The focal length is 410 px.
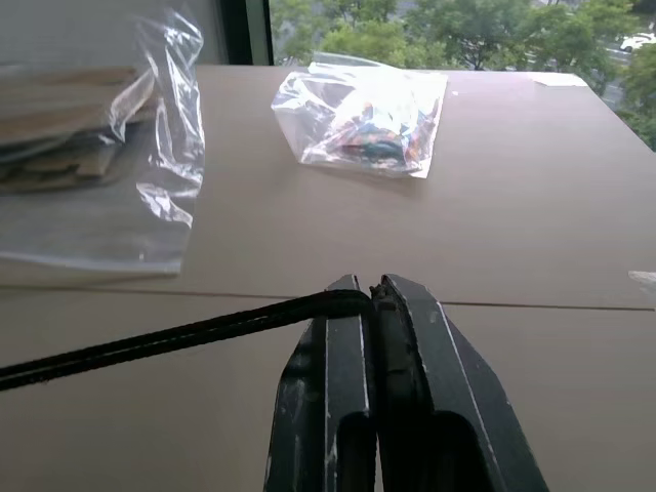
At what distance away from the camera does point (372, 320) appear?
0.08 metres

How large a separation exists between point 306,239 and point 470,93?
367 millimetres

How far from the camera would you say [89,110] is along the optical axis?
1.090 feet

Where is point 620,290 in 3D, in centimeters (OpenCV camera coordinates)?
(21.5, 3.3, 28.9)

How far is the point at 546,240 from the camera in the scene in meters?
0.33

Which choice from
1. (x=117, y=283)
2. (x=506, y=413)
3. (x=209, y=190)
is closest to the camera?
(x=506, y=413)

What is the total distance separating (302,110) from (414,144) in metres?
0.11

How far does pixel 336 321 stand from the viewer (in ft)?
0.24

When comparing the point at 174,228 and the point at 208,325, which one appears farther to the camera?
the point at 174,228

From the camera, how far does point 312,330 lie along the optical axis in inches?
2.86

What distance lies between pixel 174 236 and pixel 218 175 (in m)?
0.09

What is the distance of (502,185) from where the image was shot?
38.7 centimetres

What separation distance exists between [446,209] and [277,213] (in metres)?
0.15

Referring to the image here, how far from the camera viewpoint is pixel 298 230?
329 millimetres

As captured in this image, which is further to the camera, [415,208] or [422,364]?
[415,208]

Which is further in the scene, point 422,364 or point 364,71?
point 364,71

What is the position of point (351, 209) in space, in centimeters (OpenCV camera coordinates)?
(2.4, -3.1, 35.4)

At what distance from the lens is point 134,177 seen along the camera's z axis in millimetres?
344

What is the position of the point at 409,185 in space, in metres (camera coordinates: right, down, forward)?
(0.082, -0.058, 0.387)

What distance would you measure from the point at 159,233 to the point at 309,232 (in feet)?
0.38

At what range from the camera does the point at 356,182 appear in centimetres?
38.6

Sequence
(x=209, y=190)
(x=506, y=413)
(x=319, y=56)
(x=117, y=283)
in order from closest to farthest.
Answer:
1. (x=506, y=413)
2. (x=117, y=283)
3. (x=209, y=190)
4. (x=319, y=56)

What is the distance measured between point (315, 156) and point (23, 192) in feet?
0.82
